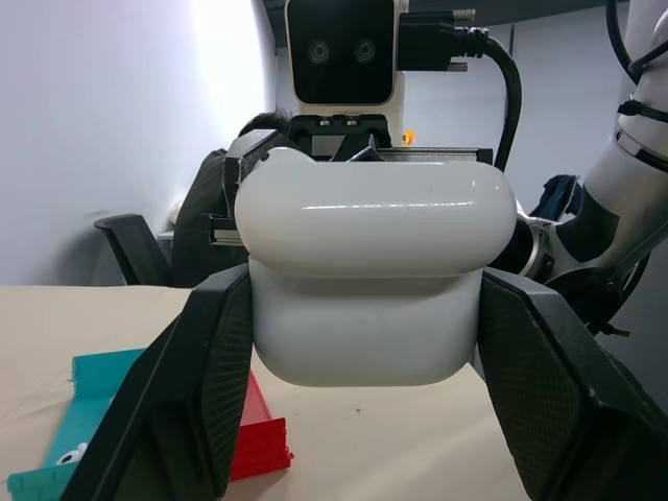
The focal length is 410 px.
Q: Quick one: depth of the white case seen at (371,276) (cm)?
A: 8.1 centimeters
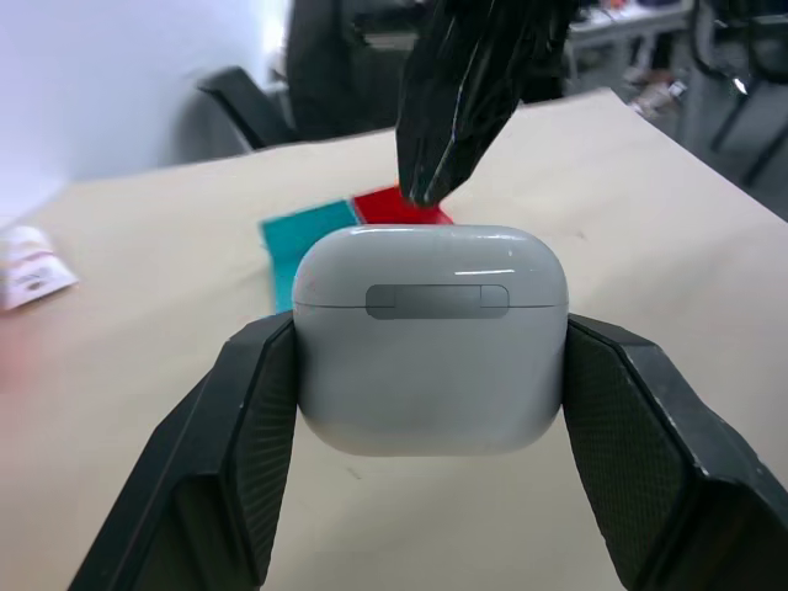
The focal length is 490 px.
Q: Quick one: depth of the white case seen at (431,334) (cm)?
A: 8.8 centimeters
